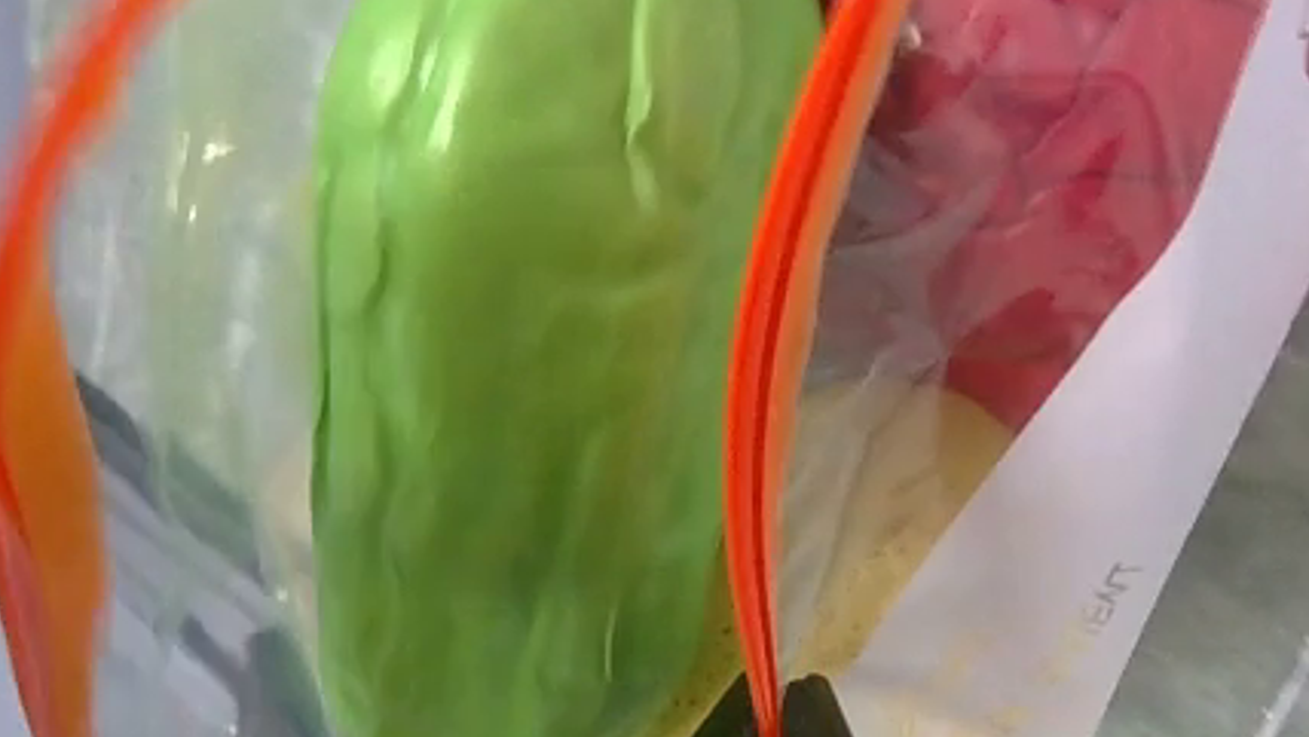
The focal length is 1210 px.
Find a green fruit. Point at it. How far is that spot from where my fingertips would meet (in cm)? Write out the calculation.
Where the fingertips would meet: at (781, 703), depth: about 14.9 cm
Green fruit: at (579, 38), depth: about 10.4 cm
Forward = object depth - fingertip depth = 10.4 - 14.9 = -4.5 cm
Right of the fingertips: about -1.6 cm
Down from the fingertips: about -6.3 cm
Total distance = sqrt(forward^2 + right^2 + down^2) = sqrt((-4.5)^2 + (-1.6)^2 + (-6.3)^2) = 7.9 cm
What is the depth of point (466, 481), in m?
0.118
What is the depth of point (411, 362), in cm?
11.1
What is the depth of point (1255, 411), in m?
0.230
